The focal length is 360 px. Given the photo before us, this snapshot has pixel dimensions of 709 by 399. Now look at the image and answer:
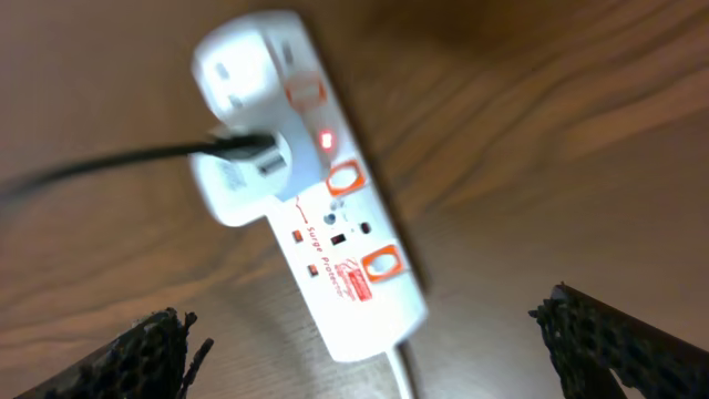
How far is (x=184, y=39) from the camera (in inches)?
9.77

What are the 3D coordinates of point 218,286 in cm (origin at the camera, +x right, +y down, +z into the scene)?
(-9.7, 6.5, 26.2)

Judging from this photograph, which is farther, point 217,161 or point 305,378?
point 305,378

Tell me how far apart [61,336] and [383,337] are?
0.270 meters

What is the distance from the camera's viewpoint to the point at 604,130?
0.211 metres

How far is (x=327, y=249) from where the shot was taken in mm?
218

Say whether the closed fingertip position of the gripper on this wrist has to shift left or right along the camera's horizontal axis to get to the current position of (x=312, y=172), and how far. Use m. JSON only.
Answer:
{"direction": "left", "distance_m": 0.020}

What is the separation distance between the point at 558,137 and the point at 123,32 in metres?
0.304

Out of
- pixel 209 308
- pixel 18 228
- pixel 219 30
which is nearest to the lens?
pixel 219 30

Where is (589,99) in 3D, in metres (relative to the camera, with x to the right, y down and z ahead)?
(0.142, -0.058, 0.211)

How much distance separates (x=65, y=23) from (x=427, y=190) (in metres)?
0.290

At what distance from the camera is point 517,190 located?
0.730ft

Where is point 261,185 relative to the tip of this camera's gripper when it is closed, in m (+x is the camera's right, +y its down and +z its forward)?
(-0.046, -0.041, 0.093)

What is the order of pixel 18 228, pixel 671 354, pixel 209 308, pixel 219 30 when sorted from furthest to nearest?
1. pixel 18 228
2. pixel 209 308
3. pixel 219 30
4. pixel 671 354

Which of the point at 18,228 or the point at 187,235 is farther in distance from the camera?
the point at 18,228

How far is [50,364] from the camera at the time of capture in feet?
0.973

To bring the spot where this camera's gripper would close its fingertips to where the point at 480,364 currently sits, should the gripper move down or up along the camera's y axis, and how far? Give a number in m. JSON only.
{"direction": "down", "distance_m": 0.073}

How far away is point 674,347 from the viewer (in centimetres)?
6.1

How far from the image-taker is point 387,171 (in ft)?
0.769

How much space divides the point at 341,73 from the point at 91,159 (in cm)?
20.2

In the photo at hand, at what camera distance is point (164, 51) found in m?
0.252

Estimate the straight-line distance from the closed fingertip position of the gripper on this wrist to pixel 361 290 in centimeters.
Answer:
12.3

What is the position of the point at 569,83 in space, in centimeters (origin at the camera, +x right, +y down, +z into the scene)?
(13.0, -6.8, 21.2)

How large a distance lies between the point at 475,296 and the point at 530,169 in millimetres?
87

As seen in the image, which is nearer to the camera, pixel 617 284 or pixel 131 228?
pixel 617 284

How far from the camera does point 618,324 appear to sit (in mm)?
69

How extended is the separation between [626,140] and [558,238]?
6.9 cm
